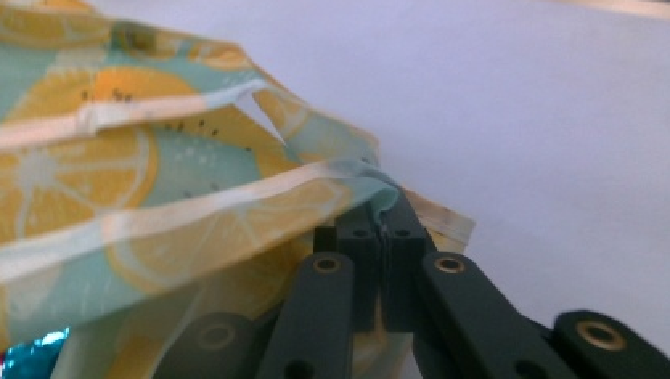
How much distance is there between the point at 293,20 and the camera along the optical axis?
0.254 meters

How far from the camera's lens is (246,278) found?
95mm

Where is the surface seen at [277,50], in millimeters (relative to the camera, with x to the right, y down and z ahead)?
(-39, -93, 233)

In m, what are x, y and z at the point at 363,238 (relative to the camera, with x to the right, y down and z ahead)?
(0.007, 0.011, 0.080)

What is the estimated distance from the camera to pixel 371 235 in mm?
82

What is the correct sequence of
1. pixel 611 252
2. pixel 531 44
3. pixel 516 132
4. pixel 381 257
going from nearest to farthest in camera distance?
1. pixel 381 257
2. pixel 611 252
3. pixel 516 132
4. pixel 531 44

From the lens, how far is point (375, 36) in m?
0.230

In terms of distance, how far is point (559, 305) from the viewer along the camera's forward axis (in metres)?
0.122

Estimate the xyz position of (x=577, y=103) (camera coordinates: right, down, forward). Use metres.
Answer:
(0.124, -0.044, 0.176)

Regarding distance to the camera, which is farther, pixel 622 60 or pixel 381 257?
pixel 622 60

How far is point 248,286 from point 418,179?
95 millimetres

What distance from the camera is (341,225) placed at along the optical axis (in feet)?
0.285

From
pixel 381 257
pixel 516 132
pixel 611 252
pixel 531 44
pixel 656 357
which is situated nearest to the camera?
pixel 656 357

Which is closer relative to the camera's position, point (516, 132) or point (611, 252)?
point (611, 252)

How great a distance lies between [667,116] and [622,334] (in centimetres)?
16.8

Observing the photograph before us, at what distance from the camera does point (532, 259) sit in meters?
0.132

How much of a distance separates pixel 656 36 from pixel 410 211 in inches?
8.58

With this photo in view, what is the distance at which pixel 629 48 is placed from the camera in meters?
0.196

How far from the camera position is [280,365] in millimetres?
47

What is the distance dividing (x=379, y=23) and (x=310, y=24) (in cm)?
4.9

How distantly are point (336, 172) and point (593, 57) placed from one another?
178mm

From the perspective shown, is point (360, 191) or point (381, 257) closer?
point (381, 257)

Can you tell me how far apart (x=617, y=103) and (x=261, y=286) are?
0.192 meters
